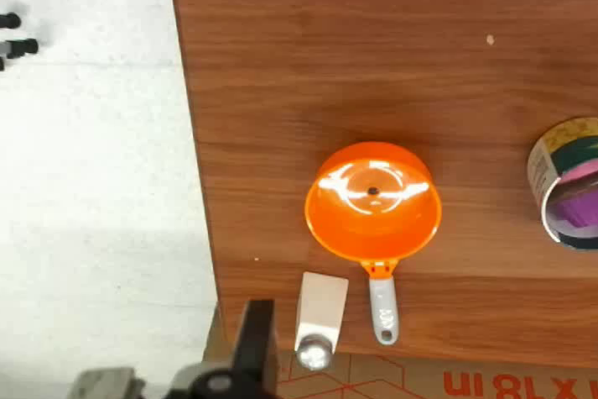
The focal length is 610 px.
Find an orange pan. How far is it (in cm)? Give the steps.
Location: (374, 210)
Edges: (348, 258), (440, 201)
Size in pixels = √((440 - 348)² + (258 - 201)²) = 108 px
Actual size ≈ 7.6 cm
Depth = focal length · actual size / size in pixels = 610 · 7.6 / 108 = 42.9 cm
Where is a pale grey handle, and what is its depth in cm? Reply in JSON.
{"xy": [382, 286], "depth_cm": 44.0}
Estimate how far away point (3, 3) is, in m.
1.114
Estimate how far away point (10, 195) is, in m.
1.355
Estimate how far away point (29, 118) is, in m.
1.242
